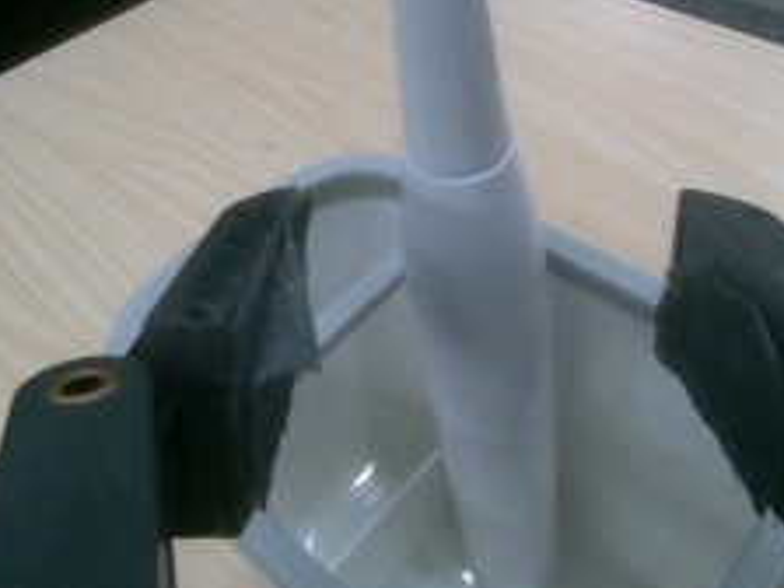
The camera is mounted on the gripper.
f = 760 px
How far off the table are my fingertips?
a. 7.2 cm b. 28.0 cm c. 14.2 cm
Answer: c. 14.2 cm
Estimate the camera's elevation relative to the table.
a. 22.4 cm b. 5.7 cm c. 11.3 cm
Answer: a. 22.4 cm
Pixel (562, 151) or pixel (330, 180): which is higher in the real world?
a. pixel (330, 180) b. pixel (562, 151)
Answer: a. pixel (330, 180)
